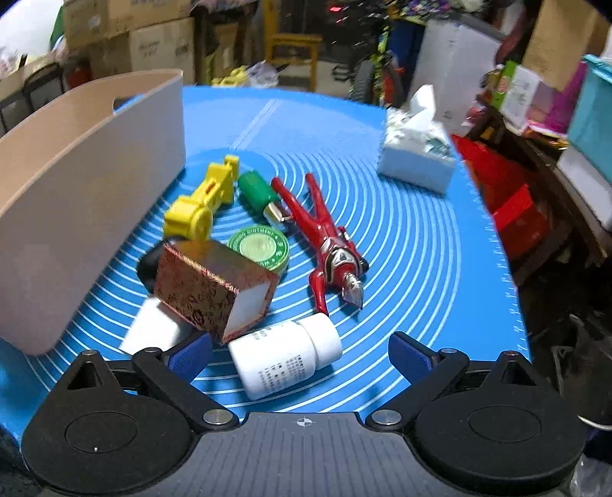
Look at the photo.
**Question:** Hauling the tissue pack over to the yellow toy, which side of the tissue pack is the leading side, left or right?
**Answer:** left

**Question:** Suppose someone stood far beyond both objects, looking straight back toward the camera. Which would be farther from them, the white bottle seen at [287, 356] or the tissue pack?
**Answer:** the white bottle

**Question:** Moving the yellow toy which way, right or left, would make it more off-centre in the picture?
**Answer:** left

**Question:** Would nudging the white bottle seen at [287, 356] leftward in the camera's view give it more room from the tissue pack?
**Answer:** yes

**Question:** In a depth map where nearer surfaces are rendered brighter, which of the tissue pack or the white bottle seen at [287, 356] would appear brighter?
**Answer:** the white bottle

